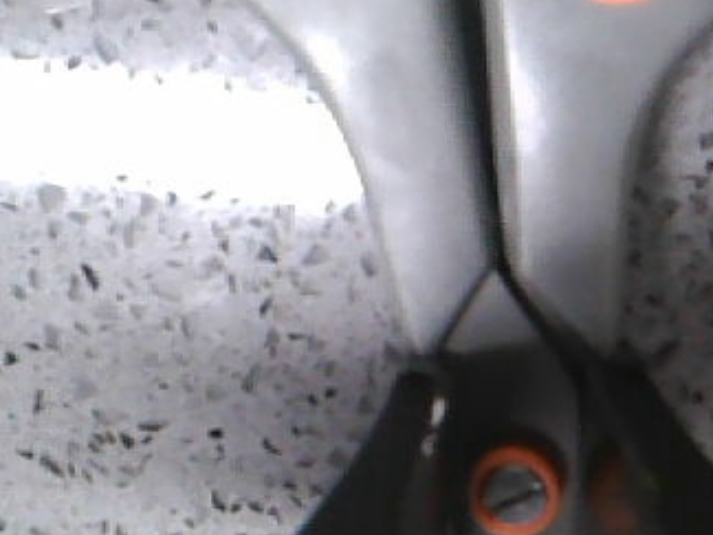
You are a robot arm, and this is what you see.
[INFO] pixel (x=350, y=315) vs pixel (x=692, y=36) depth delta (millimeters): 23
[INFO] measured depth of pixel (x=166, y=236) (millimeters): 129
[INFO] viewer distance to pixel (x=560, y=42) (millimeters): 107
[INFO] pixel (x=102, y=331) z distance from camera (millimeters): 134
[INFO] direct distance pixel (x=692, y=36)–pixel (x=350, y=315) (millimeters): 50
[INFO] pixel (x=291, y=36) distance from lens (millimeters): 114
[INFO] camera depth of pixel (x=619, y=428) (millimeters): 99
